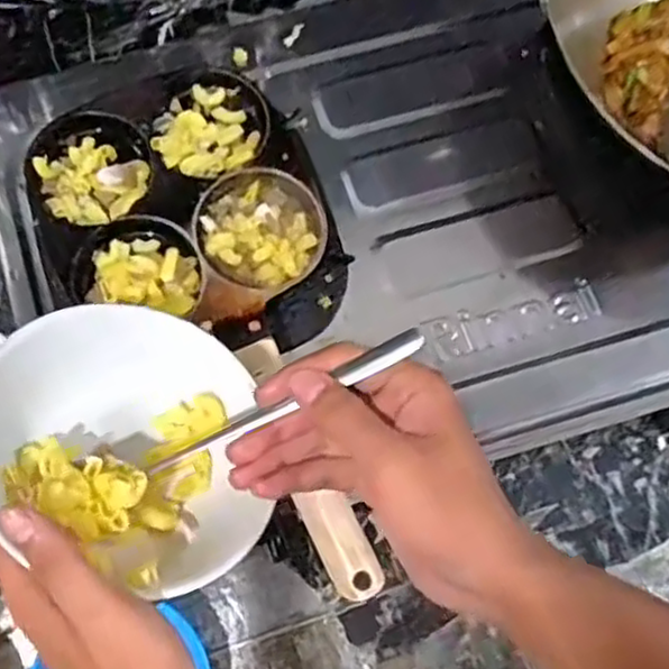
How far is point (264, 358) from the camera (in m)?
0.487
